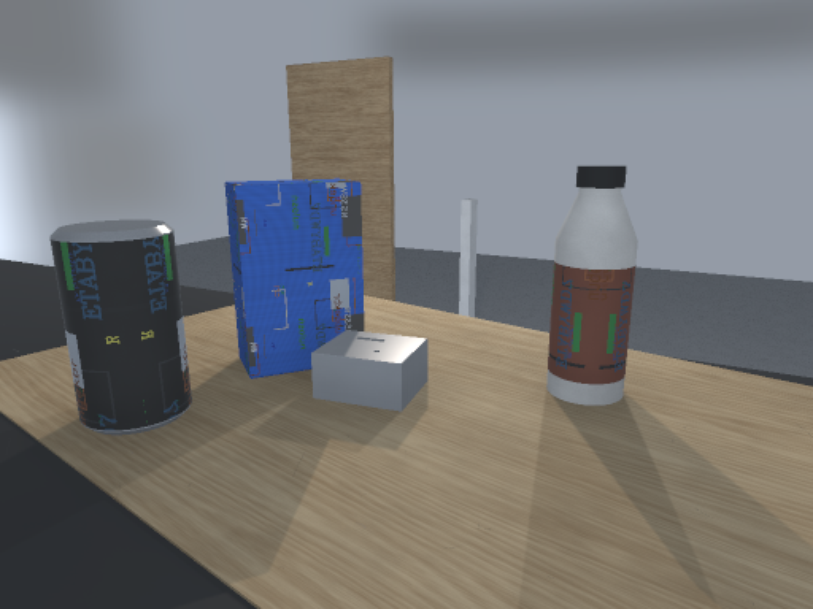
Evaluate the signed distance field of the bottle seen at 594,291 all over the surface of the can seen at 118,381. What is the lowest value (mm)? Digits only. 242
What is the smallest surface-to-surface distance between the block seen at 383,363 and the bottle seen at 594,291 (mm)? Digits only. 85
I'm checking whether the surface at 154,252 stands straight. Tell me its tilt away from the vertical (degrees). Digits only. 0
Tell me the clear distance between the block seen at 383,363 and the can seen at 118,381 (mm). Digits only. 79
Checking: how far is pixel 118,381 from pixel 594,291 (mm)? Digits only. 291
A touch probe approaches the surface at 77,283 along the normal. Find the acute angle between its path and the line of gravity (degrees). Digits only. 90
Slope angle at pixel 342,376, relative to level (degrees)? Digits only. 90
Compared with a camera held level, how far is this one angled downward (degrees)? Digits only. 15
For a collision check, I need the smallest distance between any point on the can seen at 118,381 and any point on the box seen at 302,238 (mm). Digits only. 48
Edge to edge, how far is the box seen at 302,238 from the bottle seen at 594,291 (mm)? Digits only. 143
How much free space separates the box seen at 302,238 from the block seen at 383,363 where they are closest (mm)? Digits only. 13
